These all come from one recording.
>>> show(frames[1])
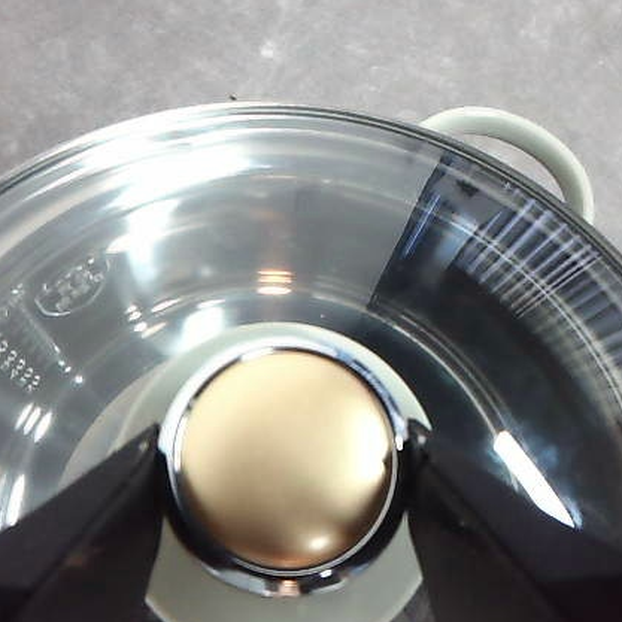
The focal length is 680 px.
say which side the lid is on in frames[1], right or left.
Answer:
Right.
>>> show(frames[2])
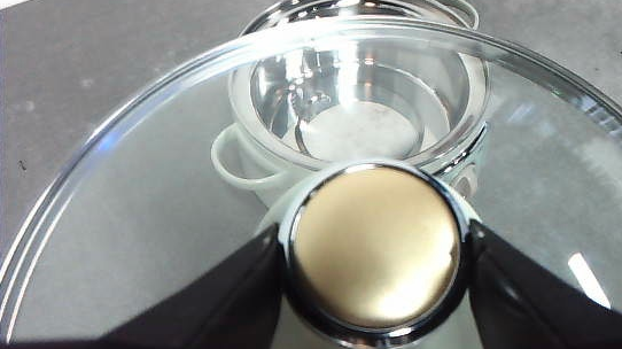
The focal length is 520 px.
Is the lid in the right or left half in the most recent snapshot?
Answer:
Right.
